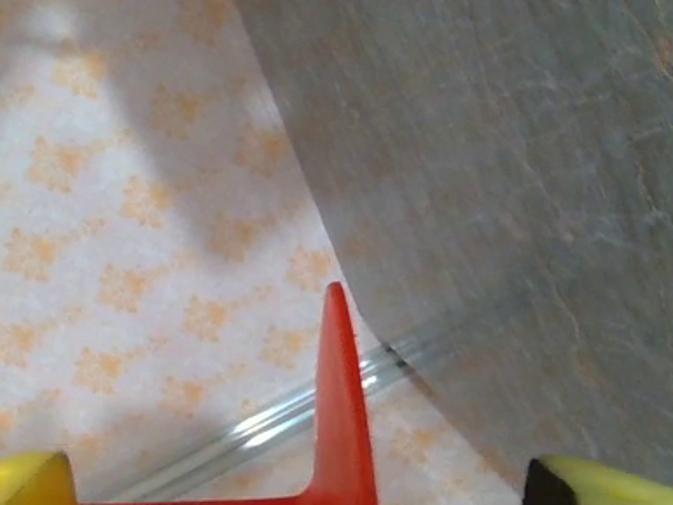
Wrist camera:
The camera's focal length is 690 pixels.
How long would a straight line from the spot at (457, 486) to the spot at (172, 83) be?
A. 325 mm
B. 921 mm
C. 460 mm
D. 651 mm
C
Does the gap between the lens and the spot at (415, 416) exceed 500 mm?
A. No
B. Yes
B
Give me the depth of the spot at (544, 102).
A. 262 mm
B. 479 mm
C. 877 mm
D. 1605 mm
A
Work out whether the spot at (499, 74) or the spot at (172, 83) is the more distant one.
A. the spot at (172, 83)
B. the spot at (499, 74)
A
Distance of the spot at (588, 201) from the lens?
A. 133 mm
B. 377 mm
C. 188 mm
D. 266 mm
D
What's the camera depth reading for the spot at (457, 486)?
A. 307 mm
B. 633 mm
B
distance the spot at (499, 74) and the spot at (588, 201)
A. 95 mm
B. 62 mm
B
How far does the spot at (415, 416) sit from the spot at (544, 102)?
A. 527 mm
B. 2494 mm
C. 1147 mm
A
